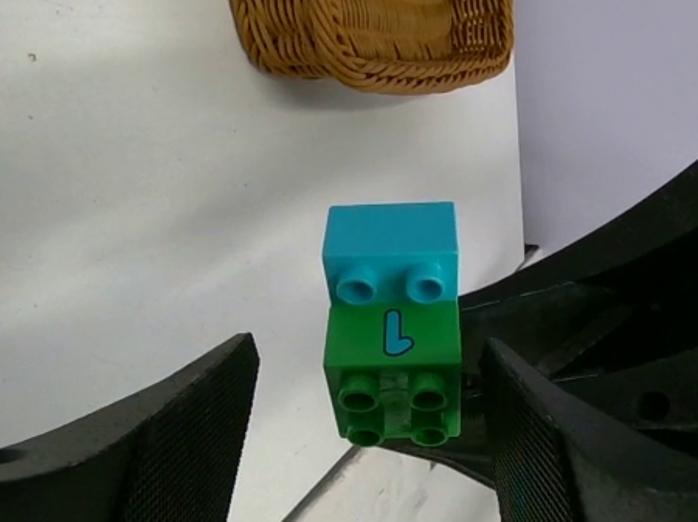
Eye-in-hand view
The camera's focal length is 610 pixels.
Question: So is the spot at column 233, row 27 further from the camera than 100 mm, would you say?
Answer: yes

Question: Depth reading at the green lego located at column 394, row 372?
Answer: roughly 138 mm

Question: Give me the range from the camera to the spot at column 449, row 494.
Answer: roughly 630 mm

